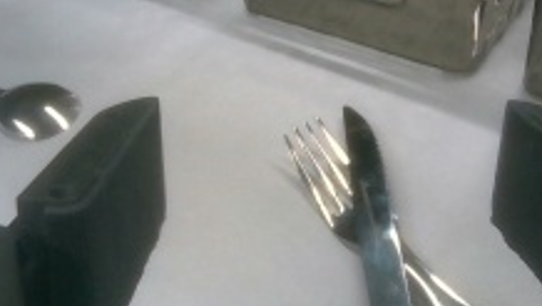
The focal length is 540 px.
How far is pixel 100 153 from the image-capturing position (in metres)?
0.078

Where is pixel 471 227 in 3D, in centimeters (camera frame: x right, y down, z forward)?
(7.5, 2.7, 20.4)

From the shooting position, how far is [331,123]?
0.835ft

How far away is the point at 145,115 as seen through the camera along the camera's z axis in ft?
0.290

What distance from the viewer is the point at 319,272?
0.204 m

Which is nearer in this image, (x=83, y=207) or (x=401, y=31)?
(x=83, y=207)

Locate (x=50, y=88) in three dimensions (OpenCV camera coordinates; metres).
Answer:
(-0.123, -0.036, 0.301)

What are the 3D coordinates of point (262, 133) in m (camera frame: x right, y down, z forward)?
(-0.004, -0.010, 0.258)

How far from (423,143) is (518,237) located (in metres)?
0.140

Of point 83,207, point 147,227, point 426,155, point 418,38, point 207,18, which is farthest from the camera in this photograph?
point 207,18

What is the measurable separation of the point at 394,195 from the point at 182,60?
15.2 centimetres

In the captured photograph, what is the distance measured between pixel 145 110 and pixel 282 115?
6.98 inches

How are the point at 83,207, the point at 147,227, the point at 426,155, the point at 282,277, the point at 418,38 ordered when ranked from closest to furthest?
the point at 83,207 → the point at 147,227 → the point at 282,277 → the point at 426,155 → the point at 418,38

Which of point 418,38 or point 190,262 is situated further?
point 418,38

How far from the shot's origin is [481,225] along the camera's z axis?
0.670ft

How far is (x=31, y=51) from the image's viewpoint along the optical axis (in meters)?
0.349

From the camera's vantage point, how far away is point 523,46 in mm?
264

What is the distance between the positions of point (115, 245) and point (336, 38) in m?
0.241

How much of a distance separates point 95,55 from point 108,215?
0.921ft

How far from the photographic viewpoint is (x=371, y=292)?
0.185 metres

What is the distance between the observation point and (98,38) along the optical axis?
1.129 ft

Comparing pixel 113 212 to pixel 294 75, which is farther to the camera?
pixel 294 75

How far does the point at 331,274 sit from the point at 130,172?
0.443 feet
